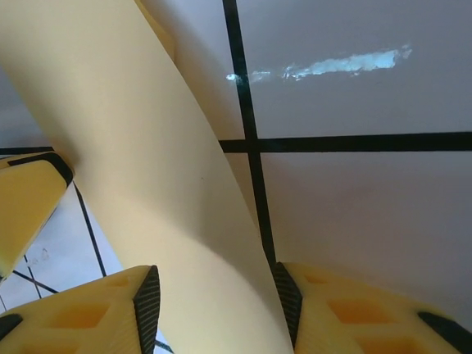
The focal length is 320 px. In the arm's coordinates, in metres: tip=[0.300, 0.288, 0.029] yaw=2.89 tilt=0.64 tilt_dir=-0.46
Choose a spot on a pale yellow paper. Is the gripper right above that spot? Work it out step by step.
Pale yellow paper: pixel (74, 43)
Spot straight below the gripper: (244, 253)
Offset right in the image ≈ -0.073 m
Offset up in the image ≈ 0.066 m
Image right, in the arm's axes = (cos(yaw), sin(yaw)) = (cos(2.89), sin(2.89)) = (-0.969, 0.249)
Image up, in the arm's axes = (-sin(yaw), cos(yaw)) = (-0.249, -0.969)
Move = offset right * image right + offset up * image up = -0.073 * (-0.969, 0.249) + 0.066 * (-0.249, -0.969) = (0.054, -0.082) m
Goal = tip + move = (0.300, 0.288) + (0.054, -0.082) = (0.354, 0.206) m
Length of the move = sqrt(0.054^2 + (-0.082)^2) = 0.098 m
Lined up (within 0.02 m)? 0.098 >= 0.02, so no
